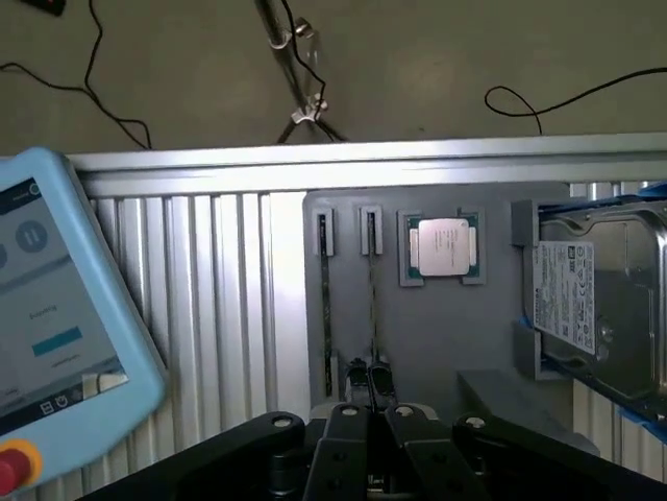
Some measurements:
distance the tray near 438,343 to the table near 210,314: 7.3 inches.
distance the ram near 371,304 to point 345,126: 38.1 inches.
distance point 651,27 to point 306,176: 54.5 inches.
